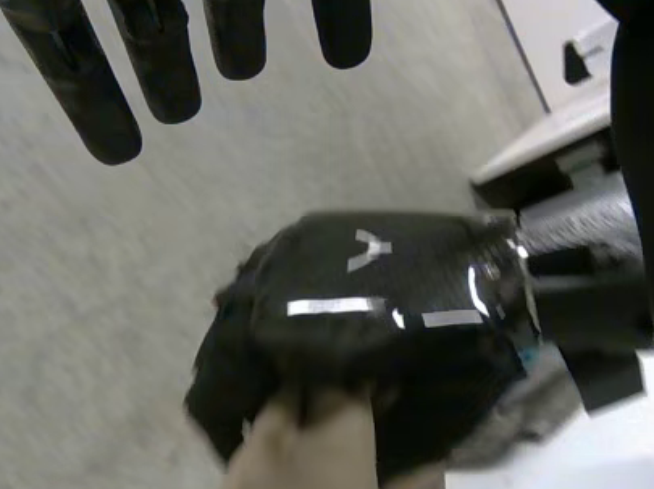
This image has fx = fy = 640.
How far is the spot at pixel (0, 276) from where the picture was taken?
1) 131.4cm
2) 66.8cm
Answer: 2) 66.8cm
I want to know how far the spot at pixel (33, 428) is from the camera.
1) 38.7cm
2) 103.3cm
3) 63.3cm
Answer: 3) 63.3cm
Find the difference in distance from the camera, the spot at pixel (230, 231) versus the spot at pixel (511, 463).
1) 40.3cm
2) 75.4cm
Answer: 1) 40.3cm
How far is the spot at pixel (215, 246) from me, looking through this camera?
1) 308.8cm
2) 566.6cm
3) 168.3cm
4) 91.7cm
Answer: 4) 91.7cm
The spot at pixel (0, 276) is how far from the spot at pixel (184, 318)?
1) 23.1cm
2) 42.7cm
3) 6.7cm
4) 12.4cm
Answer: 1) 23.1cm
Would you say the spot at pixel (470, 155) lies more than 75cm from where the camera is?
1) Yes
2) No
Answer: 1) Yes
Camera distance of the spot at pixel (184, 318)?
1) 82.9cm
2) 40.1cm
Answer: 1) 82.9cm
